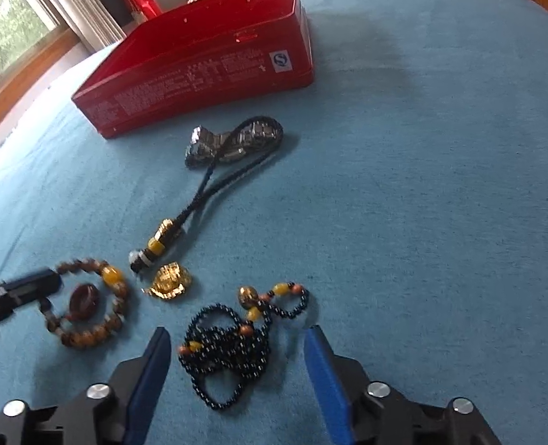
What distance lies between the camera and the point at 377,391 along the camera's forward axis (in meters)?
0.072

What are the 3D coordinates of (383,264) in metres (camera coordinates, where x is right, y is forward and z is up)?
(0.056, 0.146, -0.020)

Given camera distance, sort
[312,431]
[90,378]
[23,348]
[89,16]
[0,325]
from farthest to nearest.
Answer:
[89,16]
[0,325]
[23,348]
[90,378]
[312,431]

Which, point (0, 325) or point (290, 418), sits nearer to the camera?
point (290, 418)

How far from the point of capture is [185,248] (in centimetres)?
18.4

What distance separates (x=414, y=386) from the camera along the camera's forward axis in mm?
110

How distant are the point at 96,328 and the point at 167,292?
59 mm

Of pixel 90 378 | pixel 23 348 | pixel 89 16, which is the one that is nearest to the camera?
pixel 90 378

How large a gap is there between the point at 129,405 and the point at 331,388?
2.29 inches

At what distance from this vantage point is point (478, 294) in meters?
0.123

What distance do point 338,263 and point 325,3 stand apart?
428 millimetres

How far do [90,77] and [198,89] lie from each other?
6.25 inches

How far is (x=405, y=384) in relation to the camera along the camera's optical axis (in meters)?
0.112

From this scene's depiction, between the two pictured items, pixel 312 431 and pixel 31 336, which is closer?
pixel 312 431

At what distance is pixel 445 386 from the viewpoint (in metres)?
0.106

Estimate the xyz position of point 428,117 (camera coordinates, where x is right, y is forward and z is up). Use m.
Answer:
(0.115, 0.194, 0.079)

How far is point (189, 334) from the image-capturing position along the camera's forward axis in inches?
5.76

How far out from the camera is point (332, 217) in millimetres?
169

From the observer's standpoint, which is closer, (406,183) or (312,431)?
(312,431)

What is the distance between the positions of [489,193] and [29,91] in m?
1.971

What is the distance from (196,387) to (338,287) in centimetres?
8.7

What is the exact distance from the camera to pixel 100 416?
56 millimetres

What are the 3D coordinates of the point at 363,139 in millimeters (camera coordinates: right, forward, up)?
(62, 196, 57)
